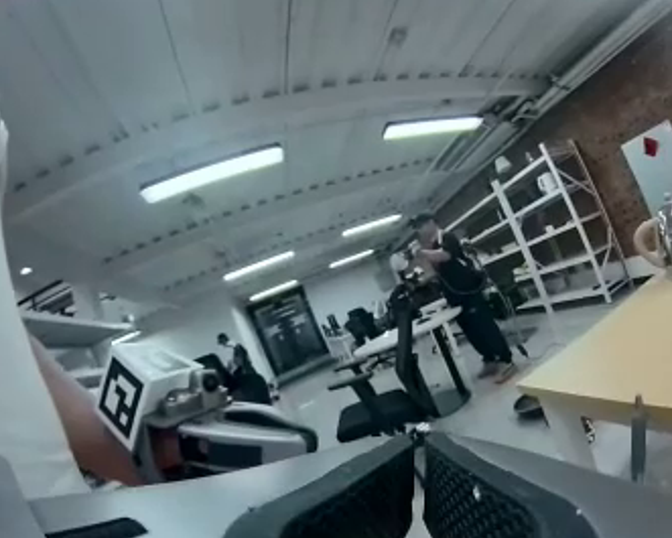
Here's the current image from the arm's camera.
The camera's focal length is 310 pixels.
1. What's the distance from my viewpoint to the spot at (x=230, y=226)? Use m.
~3.368 meters.
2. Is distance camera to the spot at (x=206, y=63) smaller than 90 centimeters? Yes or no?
No.
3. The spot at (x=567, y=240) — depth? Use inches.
~106.5 inches.
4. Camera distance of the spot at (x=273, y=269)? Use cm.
~446.9 centimeters.
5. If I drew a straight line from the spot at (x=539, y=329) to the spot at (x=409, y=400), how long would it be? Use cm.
~192.6 centimeters.
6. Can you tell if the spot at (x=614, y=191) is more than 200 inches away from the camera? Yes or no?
No.
